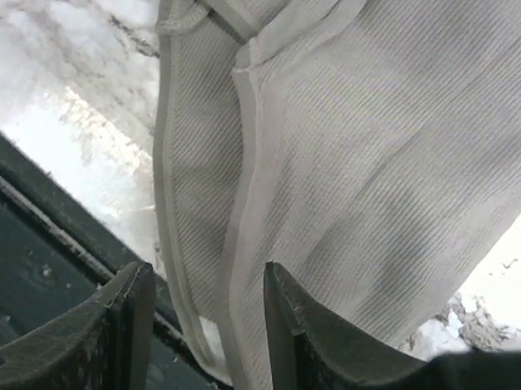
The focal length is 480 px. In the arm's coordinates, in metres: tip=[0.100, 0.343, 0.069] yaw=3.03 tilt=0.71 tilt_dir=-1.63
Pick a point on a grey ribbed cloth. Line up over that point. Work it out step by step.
Grey ribbed cloth: at (419, 85)
Where the gripper would land: (216, 252)
Gap right in the image ≈ 0.078 m
Gap up in the image ≈ 0.061 m
Image right, in the arm's axes = (cos(yaw), sin(yaw)) = (cos(3.03), sin(3.03)) = (-0.994, 0.111)
Image up, in the arm's axes = (-sin(yaw), cos(yaw)) = (-0.111, -0.994)
Move = gap right × image right + gap up × image up = 0.078 × (-0.994, 0.111) + 0.061 × (-0.111, -0.994) = (-0.084, -0.052) m
Target = tip + move = (0.100, 0.343) + (-0.084, -0.052) = (0.016, 0.291) m
Distance to move = √((-0.084)² + (-0.052)²) = 0.099 m
Already lined up (within 0.02 m)? 0.099 ≥ 0.02, so no
